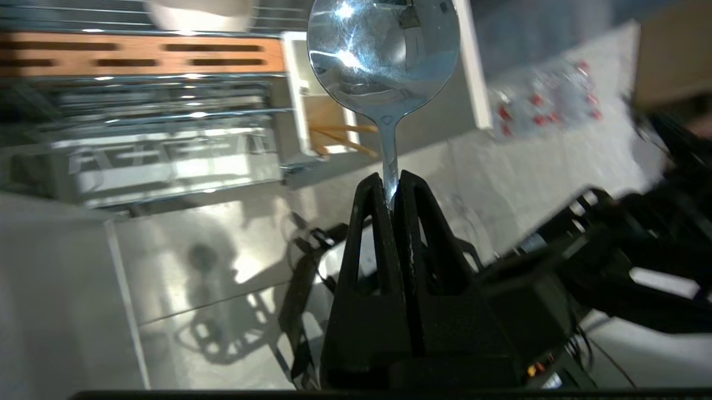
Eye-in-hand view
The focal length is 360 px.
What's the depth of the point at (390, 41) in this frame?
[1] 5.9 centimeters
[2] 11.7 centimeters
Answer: [2]
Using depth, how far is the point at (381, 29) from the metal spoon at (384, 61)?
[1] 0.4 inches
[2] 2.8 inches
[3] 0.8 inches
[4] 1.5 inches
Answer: [1]
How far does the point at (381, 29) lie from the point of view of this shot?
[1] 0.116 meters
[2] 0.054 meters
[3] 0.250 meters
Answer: [1]
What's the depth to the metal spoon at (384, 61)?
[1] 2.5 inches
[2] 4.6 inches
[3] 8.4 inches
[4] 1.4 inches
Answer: [2]
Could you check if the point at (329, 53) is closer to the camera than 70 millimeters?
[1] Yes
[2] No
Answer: [2]
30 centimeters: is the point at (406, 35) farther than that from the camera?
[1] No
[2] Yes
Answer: [1]
